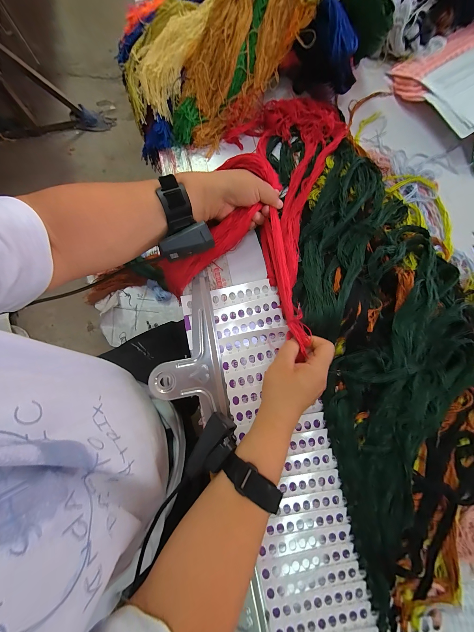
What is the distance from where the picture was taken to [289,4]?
1.129 feet

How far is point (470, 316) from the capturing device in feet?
1.10

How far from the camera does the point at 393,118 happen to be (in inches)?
17.09

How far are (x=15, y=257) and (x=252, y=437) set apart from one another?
0.29 meters

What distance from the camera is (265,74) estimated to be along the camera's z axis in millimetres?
376

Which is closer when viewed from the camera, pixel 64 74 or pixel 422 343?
pixel 422 343

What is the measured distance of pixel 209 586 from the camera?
0.641 feet

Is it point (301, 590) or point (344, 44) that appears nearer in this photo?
point (301, 590)

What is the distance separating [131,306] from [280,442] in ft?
2.99

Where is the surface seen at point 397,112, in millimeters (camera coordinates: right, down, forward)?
(307, -389, 435)

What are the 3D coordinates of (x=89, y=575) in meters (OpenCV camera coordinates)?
(-0.109, 0.192, 0.169)

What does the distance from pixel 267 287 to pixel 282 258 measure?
0.05 metres

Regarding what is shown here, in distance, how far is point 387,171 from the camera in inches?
15.64

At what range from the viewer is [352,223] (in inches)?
14.11

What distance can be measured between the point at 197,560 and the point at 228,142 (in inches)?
22.98

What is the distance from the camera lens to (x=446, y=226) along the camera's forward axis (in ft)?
1.27

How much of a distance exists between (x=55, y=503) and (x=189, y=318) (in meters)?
0.24

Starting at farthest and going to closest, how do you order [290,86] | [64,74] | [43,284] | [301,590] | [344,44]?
[64,74] → [290,86] → [344,44] → [301,590] → [43,284]

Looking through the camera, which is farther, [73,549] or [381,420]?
[381,420]

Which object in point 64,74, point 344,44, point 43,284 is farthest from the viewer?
point 64,74

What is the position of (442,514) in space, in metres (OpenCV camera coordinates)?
(0.260, 0.252, 0.289)

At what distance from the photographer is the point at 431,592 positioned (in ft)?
0.92

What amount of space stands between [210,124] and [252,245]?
237mm
